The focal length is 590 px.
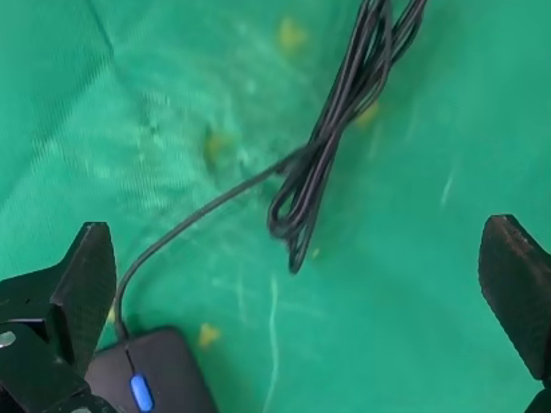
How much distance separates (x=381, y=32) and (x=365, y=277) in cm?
13.2

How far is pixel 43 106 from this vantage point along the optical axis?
0.234m

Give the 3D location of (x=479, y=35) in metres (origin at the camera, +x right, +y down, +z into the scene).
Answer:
(0.105, -0.088, 0.303)

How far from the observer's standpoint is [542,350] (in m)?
0.120

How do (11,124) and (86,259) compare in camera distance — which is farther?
(11,124)

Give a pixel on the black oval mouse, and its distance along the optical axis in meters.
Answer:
(159, 402), 0.288 meters

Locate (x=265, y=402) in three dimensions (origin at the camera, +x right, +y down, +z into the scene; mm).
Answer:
(-6, 110, 328)

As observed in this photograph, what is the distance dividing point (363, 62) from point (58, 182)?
147 millimetres

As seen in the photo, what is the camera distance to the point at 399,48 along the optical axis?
275 mm

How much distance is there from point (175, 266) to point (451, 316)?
17.9 cm

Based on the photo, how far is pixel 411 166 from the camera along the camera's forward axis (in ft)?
1.026

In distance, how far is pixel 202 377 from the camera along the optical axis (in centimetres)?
30.1

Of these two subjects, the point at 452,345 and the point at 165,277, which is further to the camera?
the point at 452,345

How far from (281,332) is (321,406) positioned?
6.3 centimetres

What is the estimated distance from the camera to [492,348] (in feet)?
1.260

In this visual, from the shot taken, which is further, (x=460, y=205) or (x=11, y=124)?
(x=460, y=205)

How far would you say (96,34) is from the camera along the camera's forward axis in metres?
0.233

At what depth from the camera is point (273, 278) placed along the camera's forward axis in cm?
30.3
